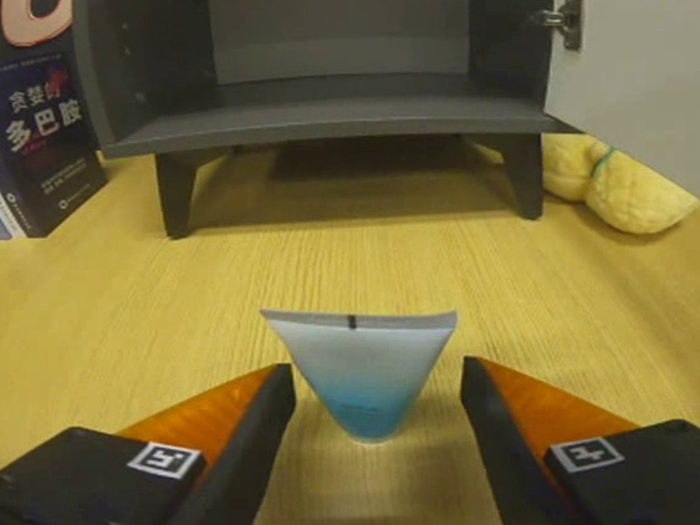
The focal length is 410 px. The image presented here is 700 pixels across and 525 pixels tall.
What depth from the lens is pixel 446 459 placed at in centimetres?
17.3

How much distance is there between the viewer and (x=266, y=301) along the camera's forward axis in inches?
10.82

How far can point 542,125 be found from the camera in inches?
10.77

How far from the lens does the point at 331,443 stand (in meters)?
0.183

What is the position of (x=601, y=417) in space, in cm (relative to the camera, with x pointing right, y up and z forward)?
(7.0, -5.2, 9.2)

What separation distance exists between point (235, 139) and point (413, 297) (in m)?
0.178

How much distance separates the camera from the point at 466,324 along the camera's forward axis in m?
0.248

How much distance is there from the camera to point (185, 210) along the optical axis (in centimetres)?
33.9

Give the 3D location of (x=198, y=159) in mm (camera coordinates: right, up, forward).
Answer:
(-138, 103, 338)

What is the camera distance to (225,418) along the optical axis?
11.0cm

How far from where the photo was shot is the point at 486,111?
0.284m

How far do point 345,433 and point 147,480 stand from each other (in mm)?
135
